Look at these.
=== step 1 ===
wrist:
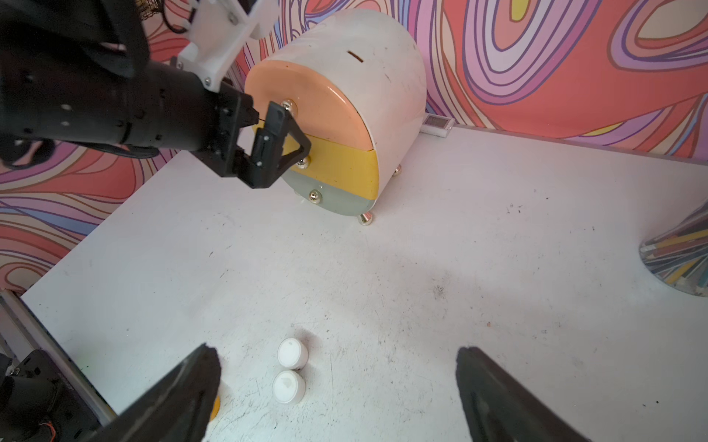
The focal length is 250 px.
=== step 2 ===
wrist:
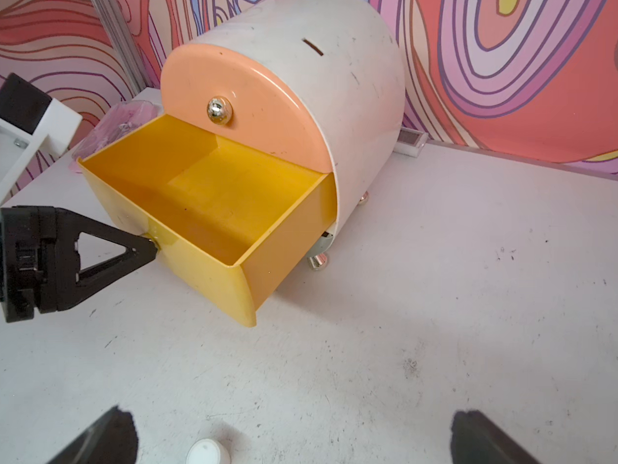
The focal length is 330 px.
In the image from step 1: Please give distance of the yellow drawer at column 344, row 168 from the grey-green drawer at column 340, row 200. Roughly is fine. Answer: 71mm
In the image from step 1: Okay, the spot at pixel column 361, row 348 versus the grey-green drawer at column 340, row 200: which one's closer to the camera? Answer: the spot at pixel column 361, row 348
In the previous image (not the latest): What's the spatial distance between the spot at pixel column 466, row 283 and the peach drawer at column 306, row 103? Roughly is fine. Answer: 323mm
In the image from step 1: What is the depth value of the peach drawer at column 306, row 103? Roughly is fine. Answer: 306mm
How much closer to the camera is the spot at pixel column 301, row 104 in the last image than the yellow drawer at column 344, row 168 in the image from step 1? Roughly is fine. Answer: 72mm
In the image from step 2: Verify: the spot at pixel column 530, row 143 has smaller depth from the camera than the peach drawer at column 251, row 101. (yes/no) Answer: no
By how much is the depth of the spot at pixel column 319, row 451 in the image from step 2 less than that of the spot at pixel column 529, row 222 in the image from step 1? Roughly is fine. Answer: 86mm
